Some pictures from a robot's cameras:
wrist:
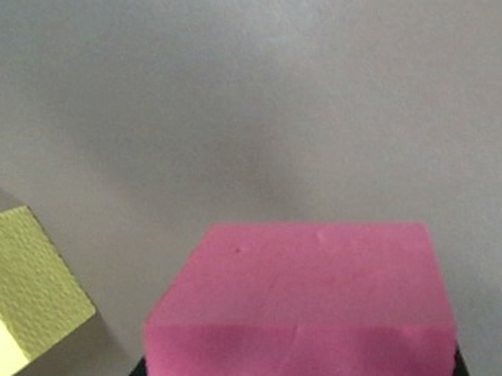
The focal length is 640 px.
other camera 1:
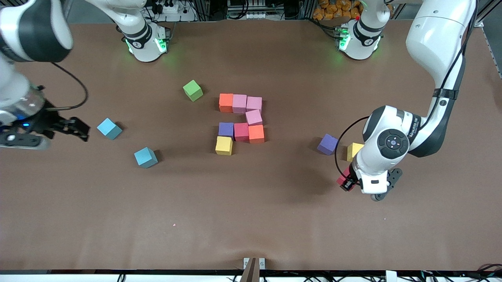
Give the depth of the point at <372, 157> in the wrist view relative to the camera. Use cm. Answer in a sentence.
The point at <372, 157> in the wrist view is at a depth of 28.1cm.
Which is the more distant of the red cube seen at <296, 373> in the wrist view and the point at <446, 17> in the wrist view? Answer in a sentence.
Out of the red cube seen at <296, 373> in the wrist view and the point at <446, 17> in the wrist view, the one further from the camera is the point at <446, 17> in the wrist view.
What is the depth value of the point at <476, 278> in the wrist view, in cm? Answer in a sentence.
Relative to the camera, the point at <476, 278> in the wrist view sits at a depth of 28.1cm.
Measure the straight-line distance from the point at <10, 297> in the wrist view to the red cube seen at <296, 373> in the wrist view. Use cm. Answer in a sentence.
The real-world distance between the point at <10, 297> in the wrist view and the red cube seen at <296, 373> in the wrist view is approximately 18.1cm.
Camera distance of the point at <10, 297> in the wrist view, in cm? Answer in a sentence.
The depth at the point at <10, 297> in the wrist view is 26.8cm.
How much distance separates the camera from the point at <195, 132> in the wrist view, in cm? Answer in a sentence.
Along the camera's viewing axis, the point at <195, 132> in the wrist view is 29.2cm out.
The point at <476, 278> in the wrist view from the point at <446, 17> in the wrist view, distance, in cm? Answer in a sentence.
From the point at <476, 278> in the wrist view to the point at <446, 17> in the wrist view it is 11.9cm.
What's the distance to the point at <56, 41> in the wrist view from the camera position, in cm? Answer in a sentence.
The camera is separated from the point at <56, 41> in the wrist view by 29.6cm.
